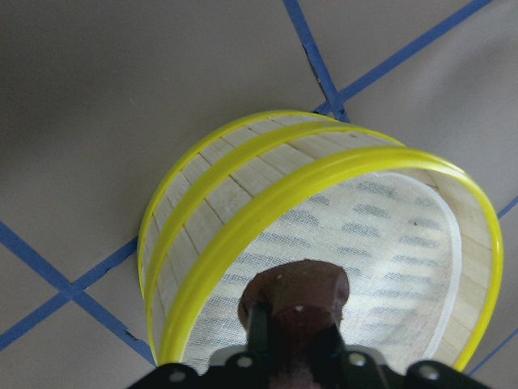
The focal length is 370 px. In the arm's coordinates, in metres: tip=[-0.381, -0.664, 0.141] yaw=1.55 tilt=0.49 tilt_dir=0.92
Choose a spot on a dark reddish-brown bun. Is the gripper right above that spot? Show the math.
Dark reddish-brown bun: pixel (298, 293)
Spot straight below the gripper: (243, 265)
Gap right in the image ≈ 0.000 m
Gap up in the image ≈ 0.023 m, ignoring height (the point only appears below the landing spot because of the viewpoint)
Image right, in the arm's axes = (cos(yaw), sin(yaw)) = (cos(1.55), sin(1.55)) = (0.021, 1.000)
Image up, in the arm's axes = (-sin(yaw), cos(yaw)) = (-1.000, 0.021)
Move = gap right × image right + gap up × image up = 0.000 × (0.021, 1.000) + 0.023 × (-1.000, 0.021) = (-0.023, 0.000) m
Target = tip + move = (-0.381, -0.664) + (-0.023, 0.000) = (-0.404, -0.664) m
Length of the move = √((-0.023)² + 0.000²) = 0.023 m
Lined up (within 0.02 m)? 0.023 ≥ 0.02, so no
